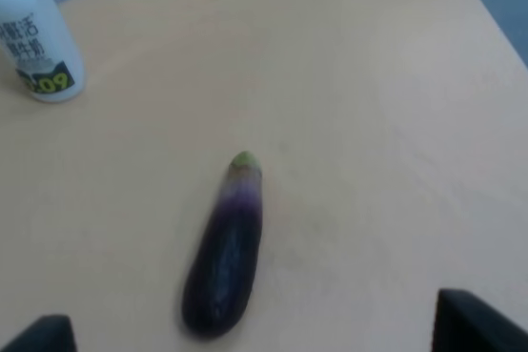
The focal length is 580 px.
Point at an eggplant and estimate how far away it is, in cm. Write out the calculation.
Position in the image: (223, 271)
Endpoints: (203, 237), (257, 255)
Apparent size = sqrt((257 - 203)^2 + (255 - 237)^2) = 57 px
Actual size: about 4.0 cm
Distance = focal length * actual size / apparent size = 580 * 4.0 / 57 = 40.7 cm
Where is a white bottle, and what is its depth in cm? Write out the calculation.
Position in the image: (24, 16)
Endpoints: (2, 45), (61, 14)
Apparent size = sqrt((61 - 2)^2 + (45 - 14)^2) = 67 px
Actual size: about 5.3 cm
Distance = focal length * actual size / apparent size = 580 * 5.3 / 67 = 45.9 cm
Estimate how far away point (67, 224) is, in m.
0.462
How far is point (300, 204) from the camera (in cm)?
45.8
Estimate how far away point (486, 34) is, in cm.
54.8
